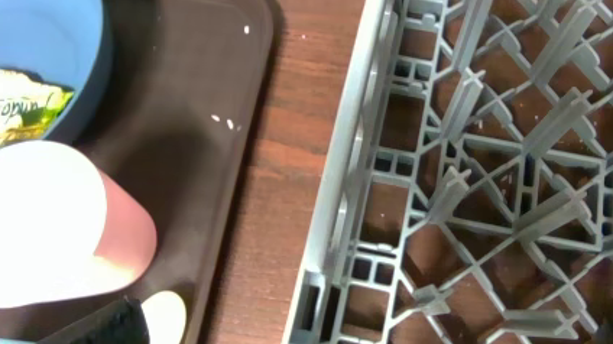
Image-space vertical direction needed to move the pink cup onto the brown tray at <188, 61>: up or down? Answer: up
Which direction, right or left, gets the bowl at <7, 13> over to the brown tray at <188, 61>? Answer: right
To get the pink cup over to the brown tray at <188, 61>, would it have to go right or left in the image? Answer: right
